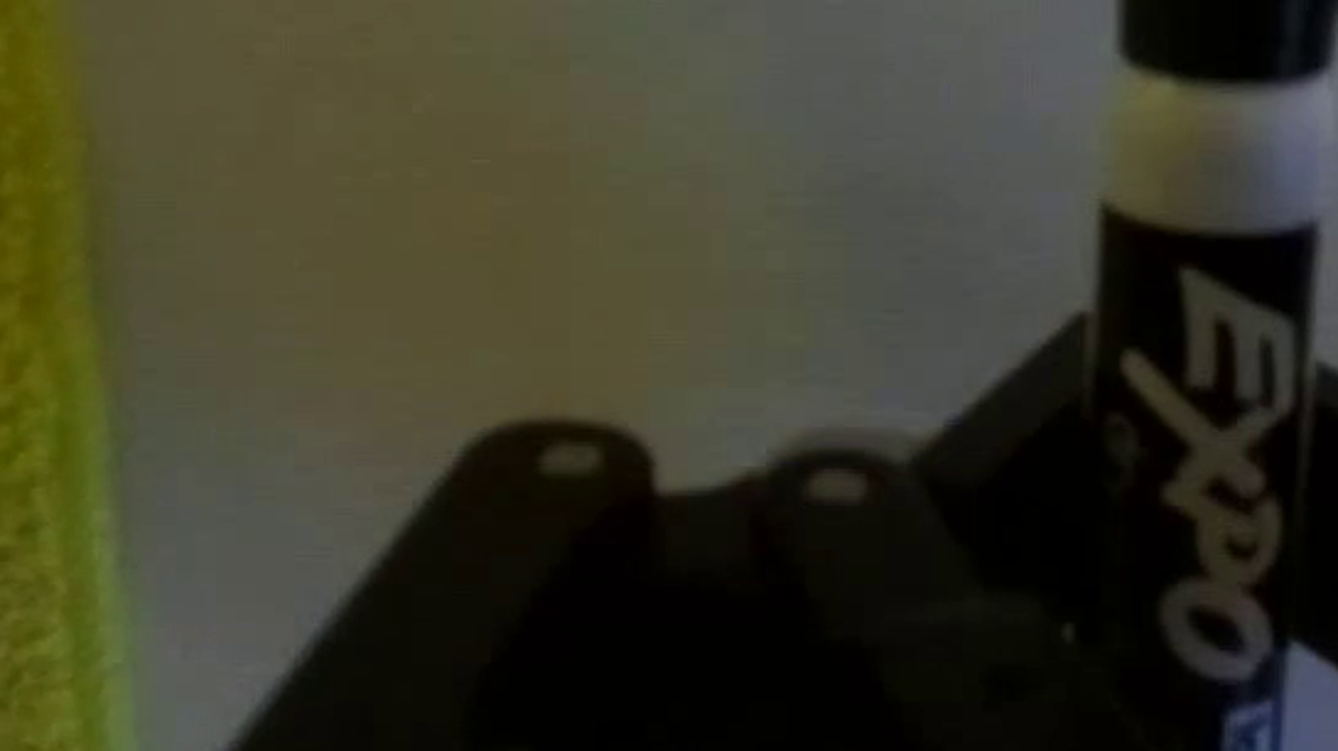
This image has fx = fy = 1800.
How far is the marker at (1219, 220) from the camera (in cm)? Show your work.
Physical size ≈ 1.5 cm
Endpoints: (1102, 208), (1317, 230)
Size in the image = √((1317 - 1102)² + (230 - 208)²) = 216 px
Depth = focal length × physical size / size in the image = 1800 × 1.5 / 216 = 12.5 cm
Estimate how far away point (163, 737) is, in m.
0.196
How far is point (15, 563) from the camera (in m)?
0.190
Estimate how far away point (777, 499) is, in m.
0.119
